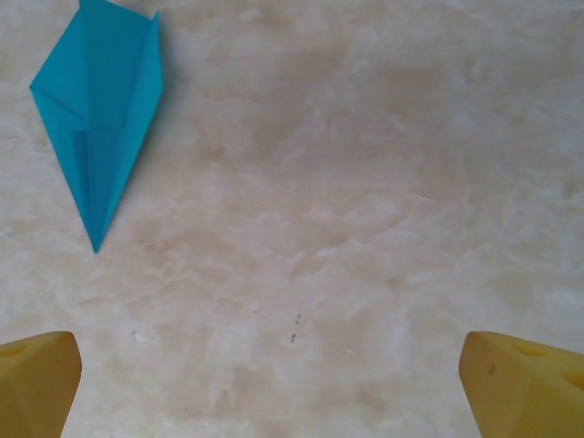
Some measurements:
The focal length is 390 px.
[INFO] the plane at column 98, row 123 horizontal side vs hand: Left.
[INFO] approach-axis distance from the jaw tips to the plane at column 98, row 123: 9 in.
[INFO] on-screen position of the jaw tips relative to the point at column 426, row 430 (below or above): Above.
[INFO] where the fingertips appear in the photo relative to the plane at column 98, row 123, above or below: Below.
